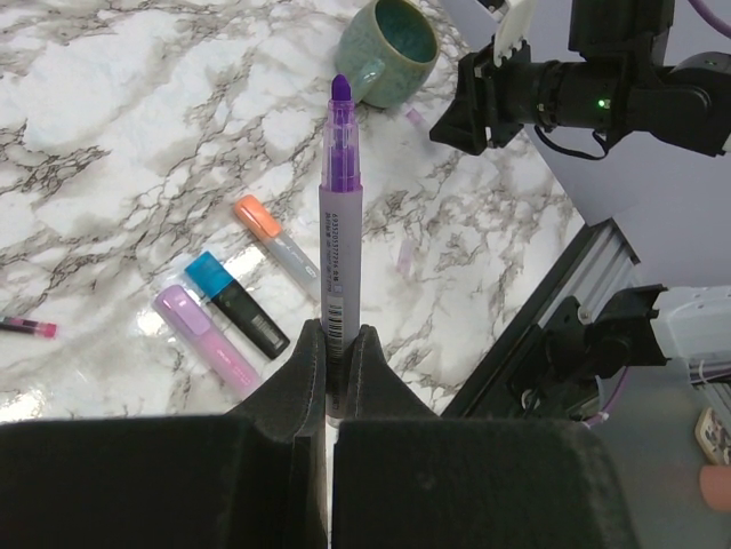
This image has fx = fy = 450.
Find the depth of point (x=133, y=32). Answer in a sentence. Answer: Its depth is about 0.405 metres.
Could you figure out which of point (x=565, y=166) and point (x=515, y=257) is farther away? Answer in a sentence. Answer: Point (x=565, y=166) is further.
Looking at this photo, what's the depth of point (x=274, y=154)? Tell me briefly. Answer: Looks like 0.447 metres.
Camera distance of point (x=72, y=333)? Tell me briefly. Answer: Roughly 0.316 metres from the viewpoint.
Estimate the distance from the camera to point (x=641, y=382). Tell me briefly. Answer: Maybe 0.671 metres.
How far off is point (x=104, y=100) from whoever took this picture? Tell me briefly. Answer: Maybe 0.374 metres.
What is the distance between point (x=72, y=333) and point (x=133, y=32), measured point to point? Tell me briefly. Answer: ~0.279 metres
